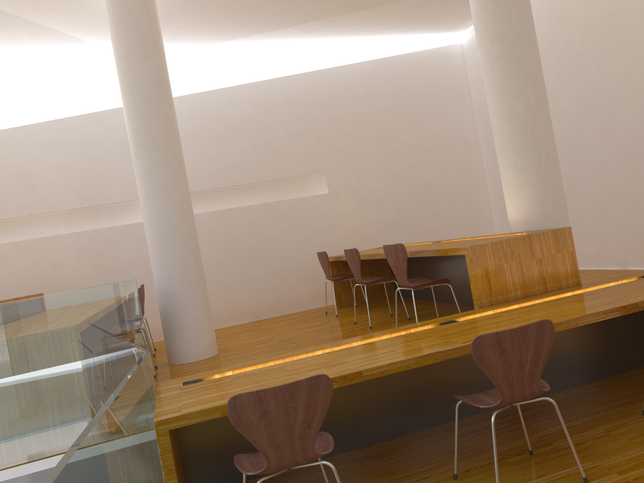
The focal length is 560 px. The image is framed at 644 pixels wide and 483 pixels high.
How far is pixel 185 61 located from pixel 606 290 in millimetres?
5400

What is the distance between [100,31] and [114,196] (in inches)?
69.5

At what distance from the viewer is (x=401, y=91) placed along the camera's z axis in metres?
7.32

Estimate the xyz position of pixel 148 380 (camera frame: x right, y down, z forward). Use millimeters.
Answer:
(-831, 665, 2675)

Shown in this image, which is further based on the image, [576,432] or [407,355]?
[576,432]

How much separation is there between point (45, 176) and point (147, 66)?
91.0 inches

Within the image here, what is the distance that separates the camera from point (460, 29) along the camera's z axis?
733 centimetres

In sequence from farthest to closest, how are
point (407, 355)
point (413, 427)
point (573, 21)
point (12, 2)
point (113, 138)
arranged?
point (113, 138) > point (573, 21) > point (12, 2) > point (413, 427) > point (407, 355)

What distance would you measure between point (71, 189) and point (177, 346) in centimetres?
267

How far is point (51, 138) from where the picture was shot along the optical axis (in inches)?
244

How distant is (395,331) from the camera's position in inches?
123

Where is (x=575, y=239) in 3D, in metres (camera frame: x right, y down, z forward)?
(2.78, -0.02, 6.12)

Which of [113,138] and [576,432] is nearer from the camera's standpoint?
[576,432]

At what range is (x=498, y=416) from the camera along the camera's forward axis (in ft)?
10.5

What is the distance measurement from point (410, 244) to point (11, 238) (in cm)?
442

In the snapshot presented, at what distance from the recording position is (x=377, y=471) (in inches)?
109

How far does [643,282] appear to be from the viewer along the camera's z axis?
10.7ft

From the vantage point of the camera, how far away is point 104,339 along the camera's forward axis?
2805 mm

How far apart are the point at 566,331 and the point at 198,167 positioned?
455 centimetres

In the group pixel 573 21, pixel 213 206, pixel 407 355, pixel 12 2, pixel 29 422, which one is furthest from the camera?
pixel 213 206

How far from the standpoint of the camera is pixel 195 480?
9.40ft

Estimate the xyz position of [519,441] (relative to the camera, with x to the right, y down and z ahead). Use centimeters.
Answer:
(100, 101, 281)

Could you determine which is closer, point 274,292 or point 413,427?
point 413,427
